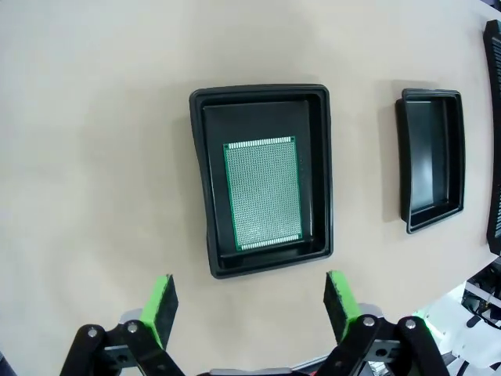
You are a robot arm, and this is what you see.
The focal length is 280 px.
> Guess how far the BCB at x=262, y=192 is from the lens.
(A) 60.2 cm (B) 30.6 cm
(B) 30.6 cm
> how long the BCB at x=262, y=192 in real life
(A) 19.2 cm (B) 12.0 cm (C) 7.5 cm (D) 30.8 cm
(B) 12.0 cm
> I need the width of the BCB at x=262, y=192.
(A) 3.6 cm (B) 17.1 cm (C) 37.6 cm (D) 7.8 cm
(D) 7.8 cm
